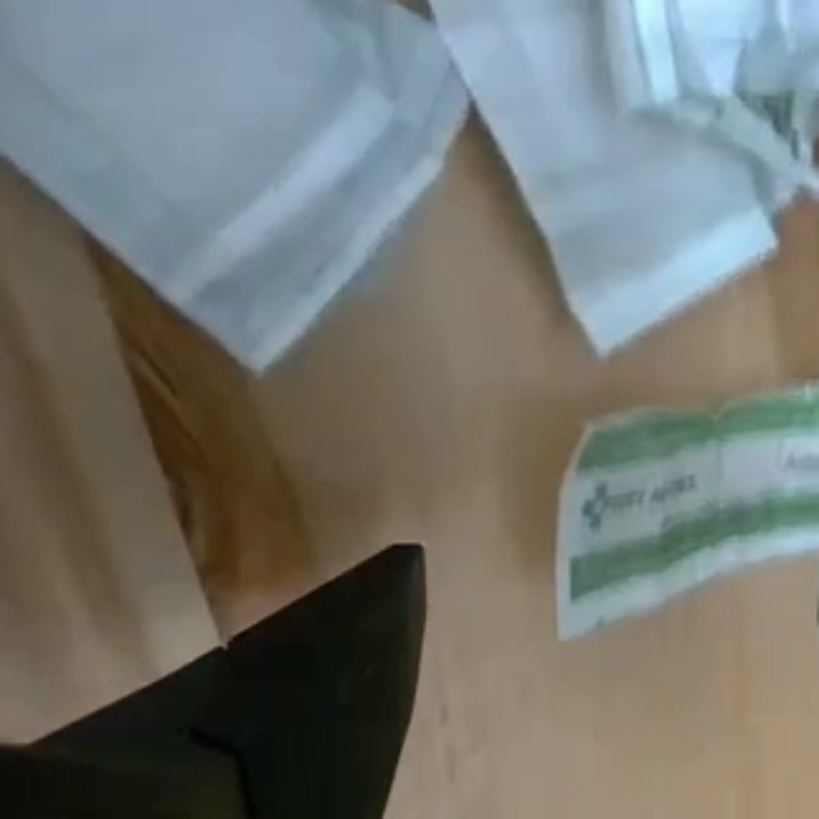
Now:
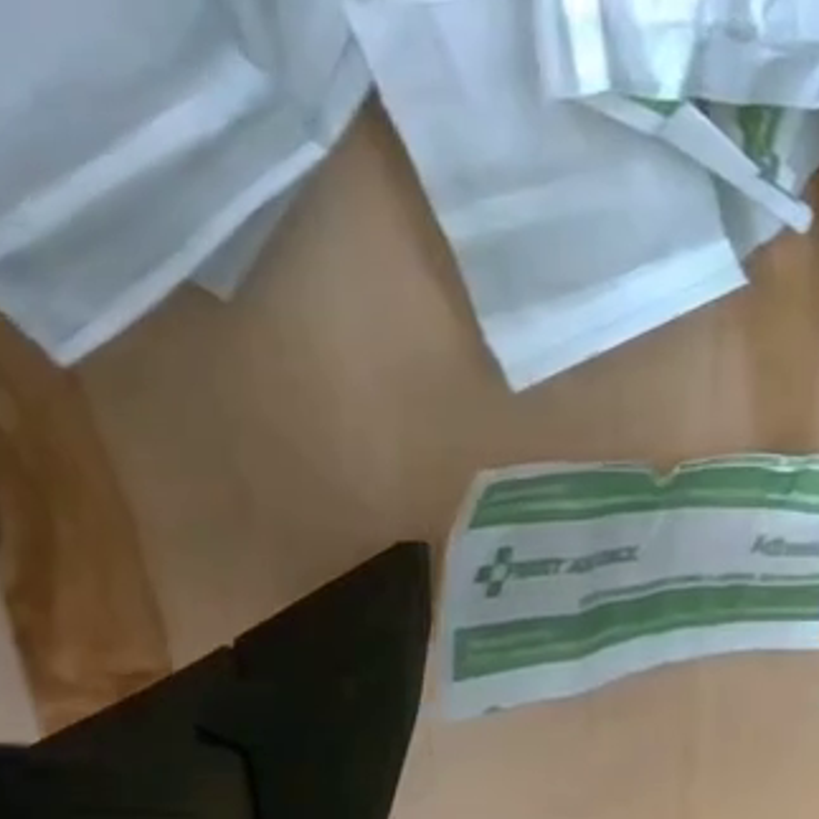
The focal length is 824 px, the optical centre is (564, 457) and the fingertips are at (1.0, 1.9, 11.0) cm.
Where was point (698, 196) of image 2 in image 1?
[737, 174]
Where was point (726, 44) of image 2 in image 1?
[762, 48]
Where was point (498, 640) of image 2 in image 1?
[601, 562]
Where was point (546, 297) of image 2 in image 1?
[621, 271]
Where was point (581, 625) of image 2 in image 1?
[659, 544]
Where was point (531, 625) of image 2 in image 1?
[624, 547]
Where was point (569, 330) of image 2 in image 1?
[642, 297]
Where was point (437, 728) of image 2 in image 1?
[556, 641]
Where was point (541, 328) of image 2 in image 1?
[620, 297]
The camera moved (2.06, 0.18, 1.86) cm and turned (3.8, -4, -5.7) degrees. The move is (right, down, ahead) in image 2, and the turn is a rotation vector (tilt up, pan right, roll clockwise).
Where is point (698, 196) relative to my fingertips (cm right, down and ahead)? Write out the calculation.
Match in image 1: (737, 174)
Lens distortion: small
With the camera's turn undone = (737, 174) rotated by (-3.8, 4, 5.7) degrees = (819, 250)
Parallax in x = 819 − 698 = 121 px
Pixels from centre = 819 − 564 = 255 px
Depth = (focal length × move right − pixels from centre × move ahead) / parallax = (824 × 2.06 − 255 × 1.86) / 121 = (1697.44 − 474.3) / 121 = 1223.14 / 121 = 10.1 cm
Right of the camera = (x − centre x) × depth / focal length = (698 − 564) × 10.1 / 824 = 1.6 cm
Down from the camera = (y − centre y) × depth / focal length = (196 − 457) × 10.1 / 824 = -3.2 cm
From the fingertips = (right, down, depth) − fingertips = (1.6, -3.2, 10.1) − (1.0, 1.9, 11.0) = (0.6, -5.1, -0.9) cm
Between the fingers? no
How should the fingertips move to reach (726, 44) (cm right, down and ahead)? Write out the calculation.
Match in image 1: (762, 48)
Lens distortion: small
With the camera's turn undone = (762, 48) rotated by (-3.8, 4, 5.7) degrees = (854, 130)
Parallax in x = 854 − 726 = 128 px
Pixels from centre = 854 − 564 = 290 px
Depth = (focal length × move right − pixels from centre × move ahead) / parallax = (824 × 2.06 − 290 × 1.86) / 128 = (1697.44 − 539.4) / 128 = 1158.04 / 128 = 9.0 cm
Right of the camera = (x − centre x) × depth / focal length = (726 − 564) × 9.0 / 824 = 1.8 cm
Down from the camera = (y − centre y) × depth / focal length = (44 − 457) × 9.0 / 824 = -4.5 cm
From the fingertips = (right, down, depth) − fingertips = (1.8, -4.5, 9.0) − (1.0, 1.9, 11.0) = (0.8, -6.4, -2.0) cm
Between the fingers? no
